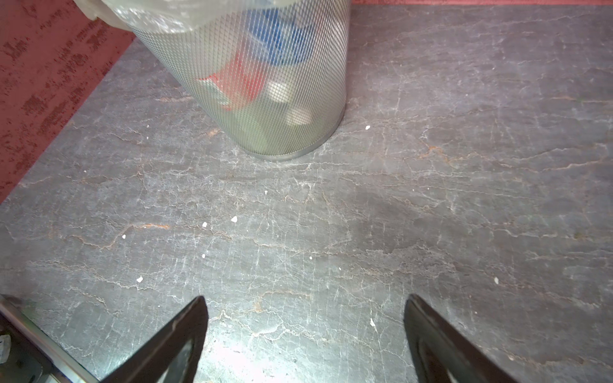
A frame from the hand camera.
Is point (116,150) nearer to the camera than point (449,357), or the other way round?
point (449,357)

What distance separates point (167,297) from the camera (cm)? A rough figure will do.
30

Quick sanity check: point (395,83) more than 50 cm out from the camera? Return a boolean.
false

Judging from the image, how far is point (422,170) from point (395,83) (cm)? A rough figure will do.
15

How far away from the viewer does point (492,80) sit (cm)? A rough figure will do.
32

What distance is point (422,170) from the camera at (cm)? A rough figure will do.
29

